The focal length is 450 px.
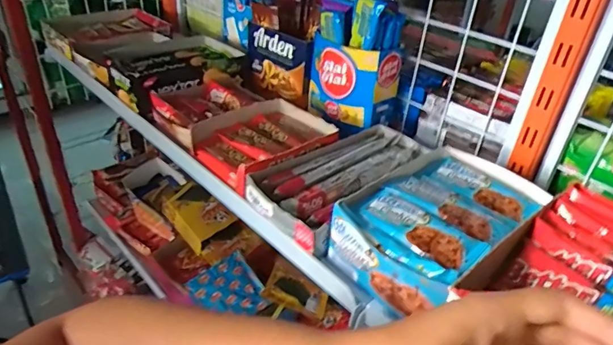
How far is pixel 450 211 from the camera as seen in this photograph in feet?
1.425

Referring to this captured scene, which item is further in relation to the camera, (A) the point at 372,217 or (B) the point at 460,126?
(B) the point at 460,126

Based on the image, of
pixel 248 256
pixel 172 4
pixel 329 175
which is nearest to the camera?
pixel 329 175

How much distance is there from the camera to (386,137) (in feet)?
2.075

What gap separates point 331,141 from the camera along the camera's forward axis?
0.586 meters

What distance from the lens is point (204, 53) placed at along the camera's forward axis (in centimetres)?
77.1

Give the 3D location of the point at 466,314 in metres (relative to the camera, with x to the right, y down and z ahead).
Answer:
(0.078, 0.069, 0.219)

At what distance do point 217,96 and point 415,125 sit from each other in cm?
30.9

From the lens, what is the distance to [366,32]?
58.5 centimetres

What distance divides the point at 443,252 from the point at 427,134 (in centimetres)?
32.0

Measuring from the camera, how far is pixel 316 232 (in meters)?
0.453

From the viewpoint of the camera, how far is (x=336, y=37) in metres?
0.616

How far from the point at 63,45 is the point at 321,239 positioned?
67.3 centimetres

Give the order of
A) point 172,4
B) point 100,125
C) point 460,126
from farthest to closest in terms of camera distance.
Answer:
point 100,125
point 172,4
point 460,126

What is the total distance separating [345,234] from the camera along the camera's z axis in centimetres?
42.5

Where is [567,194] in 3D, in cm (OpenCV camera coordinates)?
(26.8, 2.2, 46.3)

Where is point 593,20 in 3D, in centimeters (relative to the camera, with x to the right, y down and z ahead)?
(28.7, -15.2, 45.0)

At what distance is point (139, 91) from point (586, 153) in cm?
59.6

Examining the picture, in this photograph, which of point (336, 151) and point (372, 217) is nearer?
point (372, 217)

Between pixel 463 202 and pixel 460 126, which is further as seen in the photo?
pixel 460 126

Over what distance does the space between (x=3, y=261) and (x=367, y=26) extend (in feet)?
3.561

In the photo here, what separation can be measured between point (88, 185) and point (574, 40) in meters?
1.125

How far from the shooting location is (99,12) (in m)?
0.995
